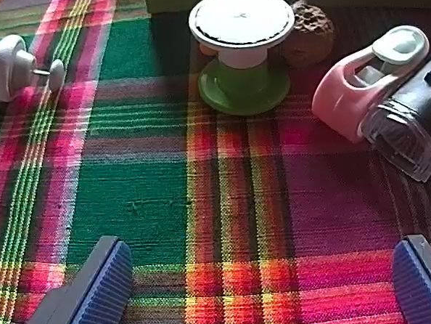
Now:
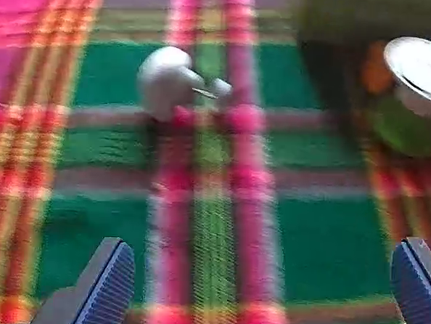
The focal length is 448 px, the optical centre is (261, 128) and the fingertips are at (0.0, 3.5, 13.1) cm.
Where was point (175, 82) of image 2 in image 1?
[5, 67]
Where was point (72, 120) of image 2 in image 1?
out of view
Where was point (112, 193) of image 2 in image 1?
out of view
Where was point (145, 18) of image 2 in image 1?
[28, 14]
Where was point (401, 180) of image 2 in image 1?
[221, 140]
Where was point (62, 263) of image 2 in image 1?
out of view
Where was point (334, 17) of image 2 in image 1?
out of view
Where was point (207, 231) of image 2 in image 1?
[18, 195]
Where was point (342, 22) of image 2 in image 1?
out of view
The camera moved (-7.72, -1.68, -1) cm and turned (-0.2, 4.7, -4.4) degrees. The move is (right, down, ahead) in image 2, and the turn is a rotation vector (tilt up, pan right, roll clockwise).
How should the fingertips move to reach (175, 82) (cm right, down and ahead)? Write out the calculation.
In image 1: (5, 67)
Lens distortion: too large to triangulate
Estimated depth ≈ 15.0 cm
Right of the camera = (x − centre x) × depth ÷ focal length = (175 − 261) × 15.0 ÷ 448 = -2.9 cm
Down from the camera = (y − centre y) × depth ÷ focal length = (82 − 128) × 15.0 ÷ 448 = -1.5 cm
Offset = (right, down, depth) − fingertips = (-2.9, -1.5, 15.0) − (0.0, 3.5, 13.1) = (-2.9, -5.0, 1.9) cm
Between the fingers? no
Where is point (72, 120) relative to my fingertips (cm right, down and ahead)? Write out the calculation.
In image 1: out of view, so can't triangulate
Estimated depth ≈ 15.8 cm
Right of the camera ≈ -7.1 cm
Down from the camera ≈ -0.3 cm
Offset = (right, down, depth) − fingertips = (-7.1, -0.3, 15.8) − (0.0, 3.5, 13.1) = (-7.1, -3.8, 2.7) cm
Between the fingers? no
